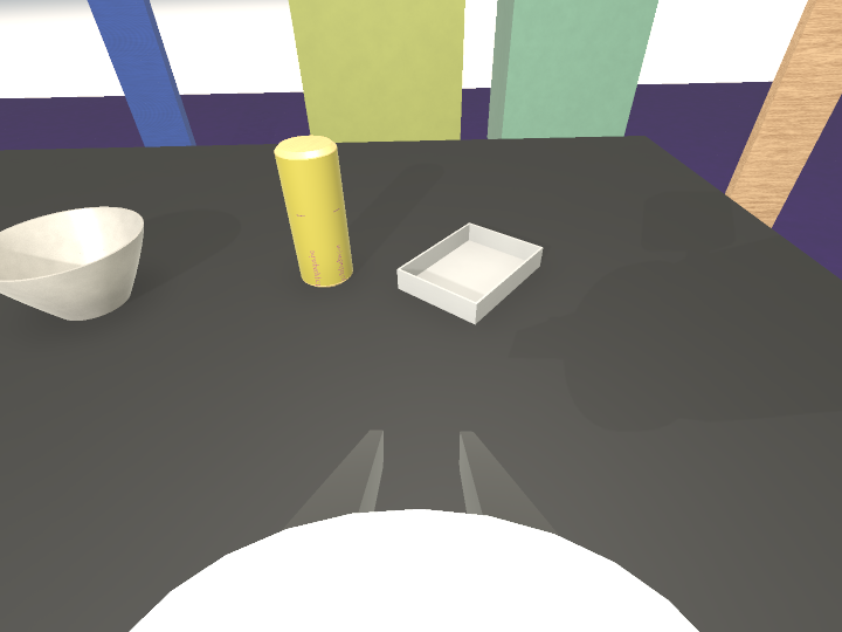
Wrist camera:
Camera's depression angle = 38°
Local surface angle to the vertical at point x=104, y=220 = 24°
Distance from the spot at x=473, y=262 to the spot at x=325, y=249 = 156 mm
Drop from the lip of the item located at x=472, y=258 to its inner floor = 20 mm
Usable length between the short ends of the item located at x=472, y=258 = 119 mm
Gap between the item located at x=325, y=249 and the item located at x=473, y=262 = 52 mm
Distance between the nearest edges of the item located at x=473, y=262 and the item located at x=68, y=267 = 233 mm
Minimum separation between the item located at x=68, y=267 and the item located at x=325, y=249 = 131 mm
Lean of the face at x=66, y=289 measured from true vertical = 27°
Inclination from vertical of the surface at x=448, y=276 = 90°
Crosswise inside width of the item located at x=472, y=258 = 87 mm
